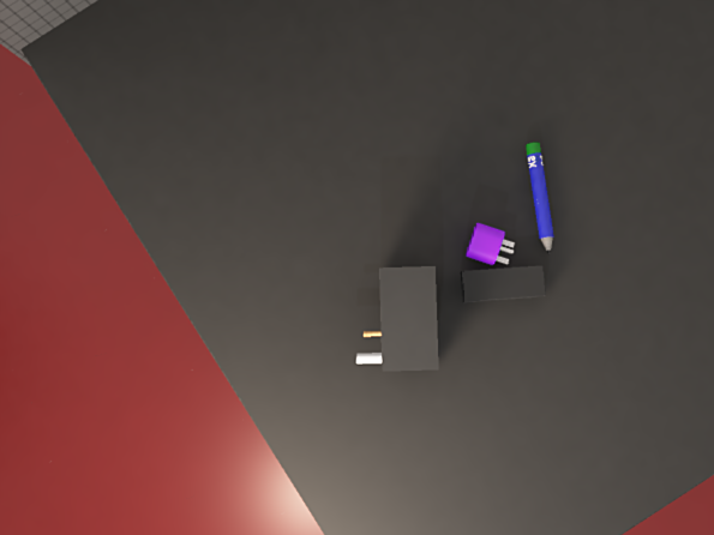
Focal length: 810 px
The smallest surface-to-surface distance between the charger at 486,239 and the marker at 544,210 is 3.2 centimetres.
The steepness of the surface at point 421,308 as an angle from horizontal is 0 degrees.
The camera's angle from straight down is 6 degrees.
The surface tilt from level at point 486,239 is 2 degrees.
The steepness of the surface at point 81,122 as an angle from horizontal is 0 degrees.
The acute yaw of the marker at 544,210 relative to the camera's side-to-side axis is 82 degrees.
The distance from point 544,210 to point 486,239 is 8.6 centimetres.
